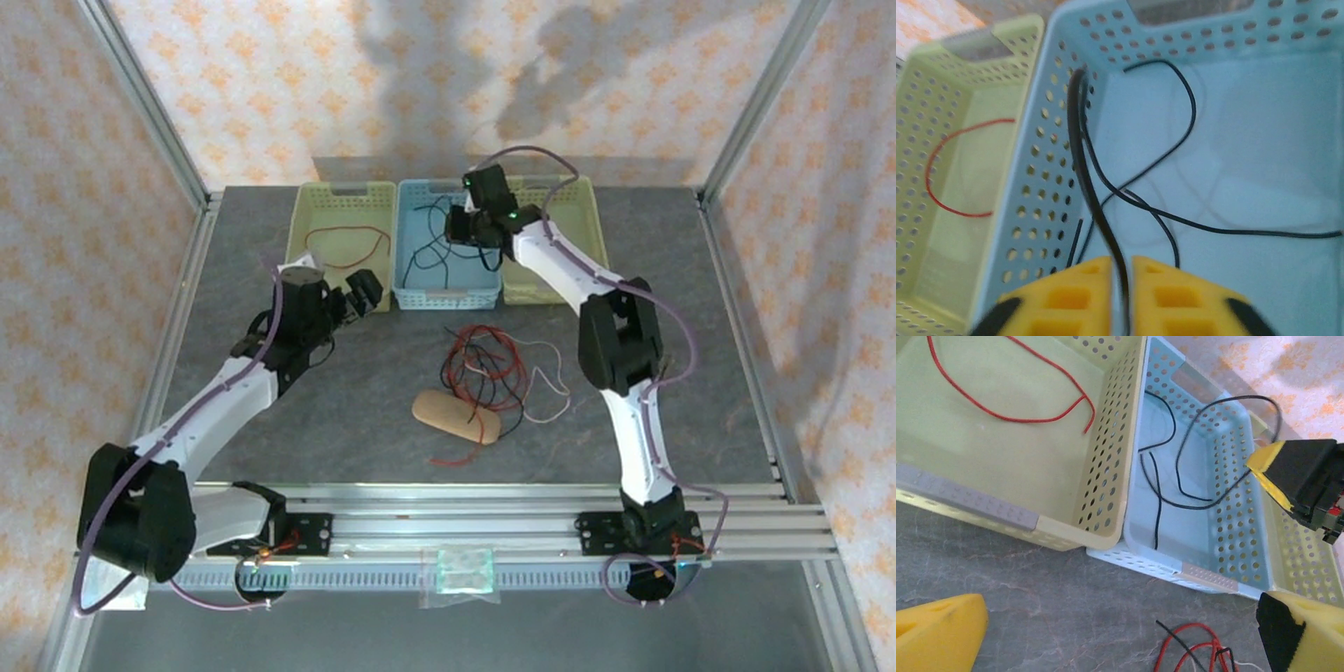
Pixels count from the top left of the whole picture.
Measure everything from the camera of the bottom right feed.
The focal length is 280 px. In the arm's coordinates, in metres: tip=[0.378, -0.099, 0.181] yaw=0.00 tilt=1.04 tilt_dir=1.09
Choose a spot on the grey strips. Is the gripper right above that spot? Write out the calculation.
Grey strips: at (973, 501)
Spot straight below the gripper: (992, 619)
Error right in the picture ≈ -0.041 m
Error up in the picture ≈ 0.061 m
Picture right, in the arm's axes = (cos(yaw), sin(yaw)) = (cos(0.00), sin(0.00)) = (1.000, 0.000)
Picture up, in the arm's axes = (-sin(yaw), cos(yaw)) = (0.000, 1.000)
Move = error right × picture right + error up × picture up = -0.041 × (1.000, 0.000) + 0.061 × (0.000, 1.000) = (-0.041, 0.061) m
Target = tip + move = (0.378, -0.099) + (-0.041, 0.061) = (0.337, -0.038) m
Length of the move = √((-0.041)² + 0.061²) = 0.073 m
Lined up (within 0.02 m)? 0.073 ≥ 0.02, so no
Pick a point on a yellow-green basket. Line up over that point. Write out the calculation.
Yellow-green basket: at (1106, 462)
Spot straight below the gripper: (992, 619)
Error right in the picture ≈ 0.069 m
Error up in the picture ≈ 0.143 m
Picture right, in the arm's axes = (cos(yaw), sin(yaw)) = (cos(0.00), sin(0.00)) = (1.000, 0.000)
Picture up, in the arm's axes = (-sin(yaw), cos(yaw)) = (0.000, 1.000)
Move = error right × picture right + error up × picture up = 0.069 × (1.000, 0.000) + 0.143 × (0.000, 1.000) = (0.069, 0.143) m
Target = tip + move = (0.378, -0.099) + (0.069, 0.143) = (0.447, 0.044) m
Length of the move = √(0.069² + 0.143²) = 0.159 m
Lined up already (within 0.02 m)? 0.159 ≥ 0.02, so no
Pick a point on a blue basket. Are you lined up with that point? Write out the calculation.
Blue basket: at (1246, 539)
Spot straight below the gripper: (992, 619)
Error right in the picture ≈ 0.275 m
Error up in the picture ≈ 0.096 m
Picture right, in the arm's axes = (cos(yaw), sin(yaw)) = (cos(0.00), sin(0.00)) = (1.000, 0.000)
Picture up, in the arm's axes = (-sin(yaw), cos(yaw)) = (0.000, 1.000)
Move = error right × picture right + error up × picture up = 0.275 × (1.000, 0.000) + 0.096 × (0.000, 1.000) = (0.275, 0.096) m
Target = tip + move = (0.378, -0.099) + (0.275, 0.096) = (0.653, -0.003) m
Length of the move = √(0.275² + 0.096²) = 0.291 m
Lined up (within 0.02 m)? 0.291 ≥ 0.02, so no
